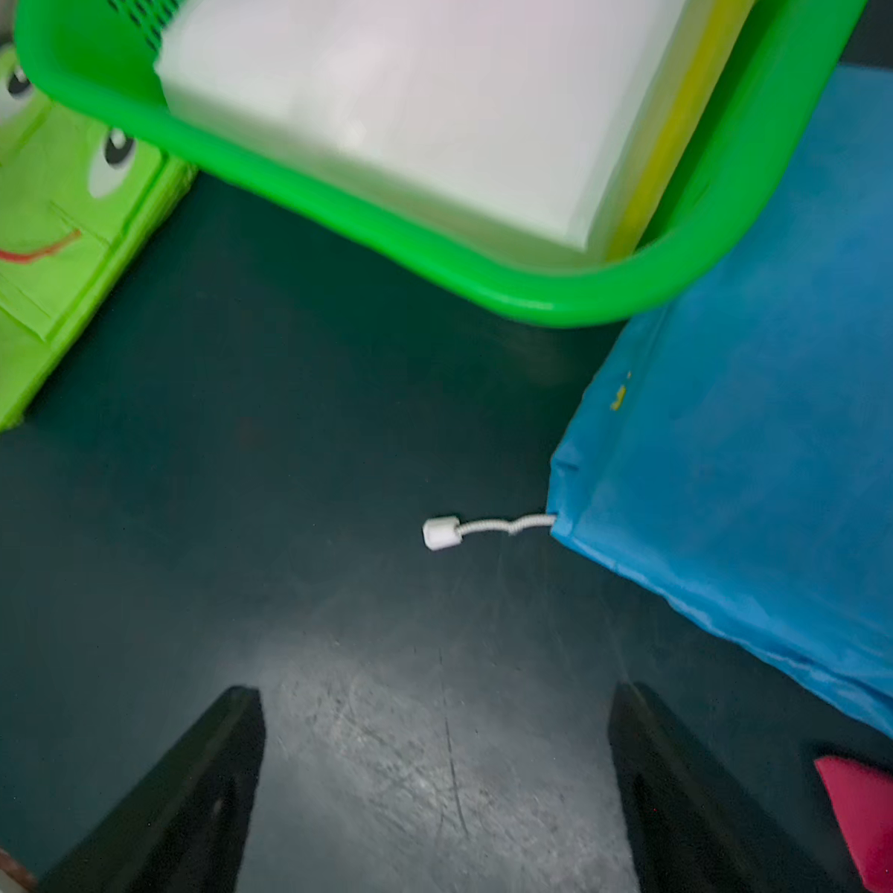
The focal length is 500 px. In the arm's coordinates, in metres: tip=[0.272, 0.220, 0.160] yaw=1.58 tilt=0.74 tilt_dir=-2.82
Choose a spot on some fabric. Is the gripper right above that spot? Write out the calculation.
Fabric: pixel (836, 460)
Where the gripper would land: (503, 631)
Error right in the picture ≈ 0.133 m
Error up in the picture ≈ 0.067 m
Picture right, in the arm's axes = (cos(yaw), sin(yaw)) = (cos(1.58), sin(1.58)) = (-0.009, 1.000)
Picture up, in the arm's axes = (-sin(yaw), cos(yaw)) = (-1.000, -0.009)
Move = error right × picture right + error up × picture up = 0.133 × (-0.009, 1.000) + 0.067 × (-1.000, -0.009) = (-0.068, 0.132) m
New position = tip + move = (0.272, 0.220) + (-0.068, 0.132) = (0.204, 0.352) m
Length of the move = √((-0.068)² + 0.132²) = 0.148 m
Lined up (within 0.02 m)? 0.148 ≥ 0.02, so no
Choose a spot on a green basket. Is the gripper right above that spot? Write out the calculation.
Green basket: pixel (87, 45)
Where the gripper would land: (503, 631)
Error right in the picture ≈ -0.196 m
Error up in the picture ≈ 0.274 m
Picture right, in the arm's axes = (cos(yaw), sin(yaw)) = (cos(1.58), sin(1.58)) = (-0.009, 1.000)
Picture up, in the arm's axes = (-sin(yaw), cos(yaw)) = (-1.000, -0.009)
Move = error right × picture right + error up × picture up = -0.196 × (-0.009, 1.000) + 0.274 × (-1.000, -0.009) = (-0.272, -0.198) m
New position = tip + move = (0.272, 0.220) + (-0.272, -0.198) = (0.000, 0.022) m
Length of the move = √((-0.272)² + (-0.198)²) = 0.336 m
Lined up (within 0.02 m)? 0.336 ≥ 0.02, so no
